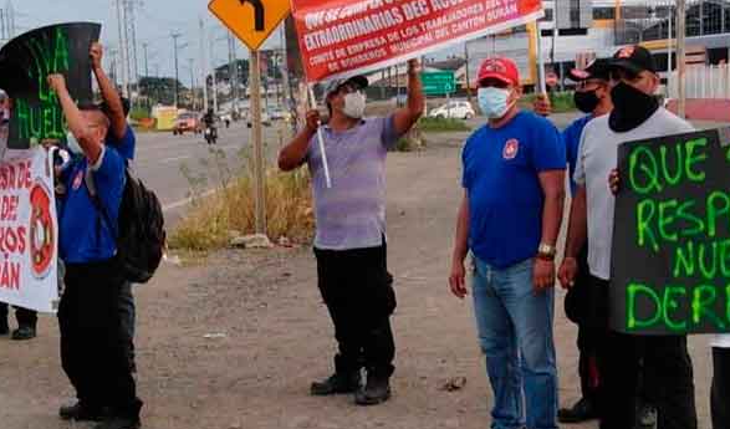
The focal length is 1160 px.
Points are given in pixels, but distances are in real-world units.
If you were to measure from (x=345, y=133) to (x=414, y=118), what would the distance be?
19.6 inches

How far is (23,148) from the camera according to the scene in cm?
714

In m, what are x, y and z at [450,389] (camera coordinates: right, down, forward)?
(0.52, 1.07, 7.12)

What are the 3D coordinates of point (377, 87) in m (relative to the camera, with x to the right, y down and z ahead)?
(0.69, -6.99, 63.96)

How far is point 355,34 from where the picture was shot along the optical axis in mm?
7260

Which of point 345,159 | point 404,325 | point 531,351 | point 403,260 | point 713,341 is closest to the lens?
point 713,341

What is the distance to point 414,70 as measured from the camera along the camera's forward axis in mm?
6859

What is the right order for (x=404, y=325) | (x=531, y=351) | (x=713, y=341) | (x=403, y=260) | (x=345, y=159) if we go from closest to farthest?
(x=713, y=341), (x=531, y=351), (x=345, y=159), (x=404, y=325), (x=403, y=260)

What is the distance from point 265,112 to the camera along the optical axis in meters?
59.9

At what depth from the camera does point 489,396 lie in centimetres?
696

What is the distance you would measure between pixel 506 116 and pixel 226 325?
451 cm

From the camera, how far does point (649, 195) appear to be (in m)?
4.84

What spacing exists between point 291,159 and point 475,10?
4.71 ft

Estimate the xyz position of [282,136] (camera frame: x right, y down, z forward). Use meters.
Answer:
(-1.21, -1.16, 17.10)

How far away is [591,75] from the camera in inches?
227

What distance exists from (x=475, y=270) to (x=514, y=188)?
498 mm

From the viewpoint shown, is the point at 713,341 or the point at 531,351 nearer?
the point at 713,341

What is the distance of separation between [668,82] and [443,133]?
728 inches

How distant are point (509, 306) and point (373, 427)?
1.29m

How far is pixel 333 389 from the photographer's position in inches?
278

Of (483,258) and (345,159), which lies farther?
(345,159)

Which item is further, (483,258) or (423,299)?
(423,299)

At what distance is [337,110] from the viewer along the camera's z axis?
694cm
